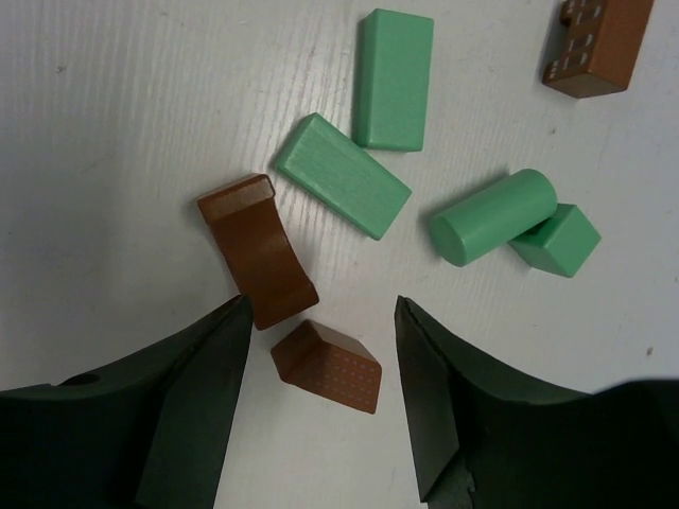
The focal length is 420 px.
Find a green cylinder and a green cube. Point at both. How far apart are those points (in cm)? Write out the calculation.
Green cylinder: at (495, 214), depth ≈ 20.4 cm
Green cube: at (557, 246), depth ≈ 21.6 cm
Gap in the image plane ≈ 4.0 cm
Depth gap = 21.6 - 20.4 = 1.2 cm
Total distance = √(gap in the image plane² + depth gap²) = √(4.0² + 1.2²) = 4.2 cm
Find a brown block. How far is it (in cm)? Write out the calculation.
Pixel: (316, 360)
Opposite edges: (279, 343), (379, 385)
Span in pixels = √((379 - 279)² + (385 - 343)²) = 108 px
True span ≈ 5.1 cm
Distance = focal length × true span / span in pixels = 420 × 5.1 / 108 = 19.8 cm
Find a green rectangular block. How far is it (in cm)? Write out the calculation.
Pixel: (319, 158)
Opposite edges: (291, 136), (397, 214)
Span in pixels = √((397 - 291)² + (214 - 136)²) = 132 px
True span ≈ 6.1 cm
Distance = focal length × true span / span in pixels = 420 × 6.1 / 132 = 19.4 cm
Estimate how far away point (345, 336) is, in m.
0.22
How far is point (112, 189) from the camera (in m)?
0.17
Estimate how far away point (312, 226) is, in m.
0.20
